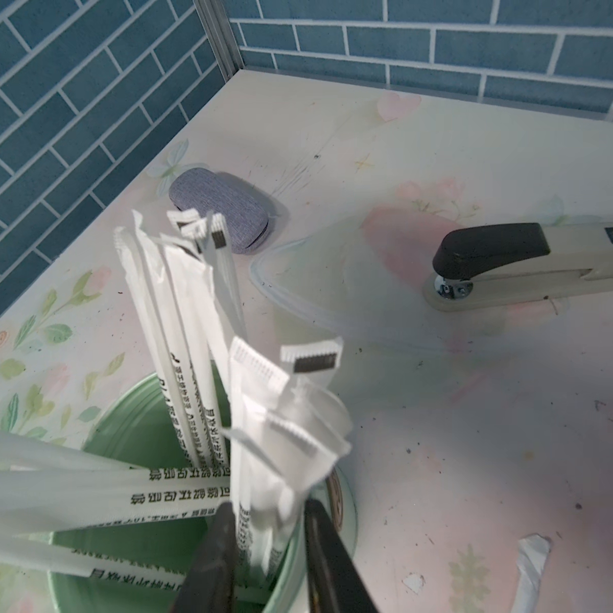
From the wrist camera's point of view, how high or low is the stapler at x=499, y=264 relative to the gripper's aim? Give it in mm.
11 millimeters up
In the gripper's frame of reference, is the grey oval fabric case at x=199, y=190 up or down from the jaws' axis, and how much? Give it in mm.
31 millimeters up
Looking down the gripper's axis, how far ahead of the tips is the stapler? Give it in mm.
171 millimeters
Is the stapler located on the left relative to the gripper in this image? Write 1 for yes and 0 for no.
0
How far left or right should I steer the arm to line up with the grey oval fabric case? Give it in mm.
76 millimeters to the left
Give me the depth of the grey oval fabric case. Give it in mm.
412 millimeters
